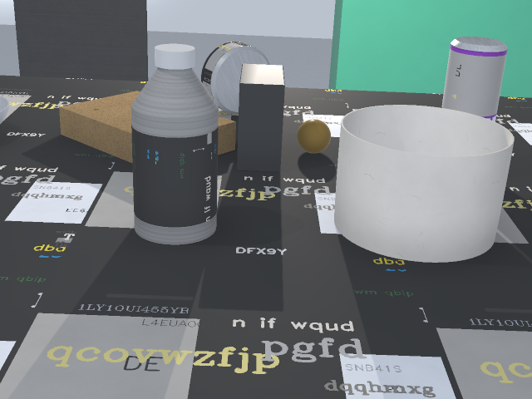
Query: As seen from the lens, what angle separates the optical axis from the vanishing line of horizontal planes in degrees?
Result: 23 deg
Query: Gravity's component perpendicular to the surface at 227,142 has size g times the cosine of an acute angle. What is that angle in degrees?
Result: 90 deg
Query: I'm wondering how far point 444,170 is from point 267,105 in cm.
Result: 22.4 cm
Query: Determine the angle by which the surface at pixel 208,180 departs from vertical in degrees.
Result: 0 deg
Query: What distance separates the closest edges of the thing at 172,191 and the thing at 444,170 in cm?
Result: 9.9 cm
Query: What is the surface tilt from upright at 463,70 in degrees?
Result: 0 deg
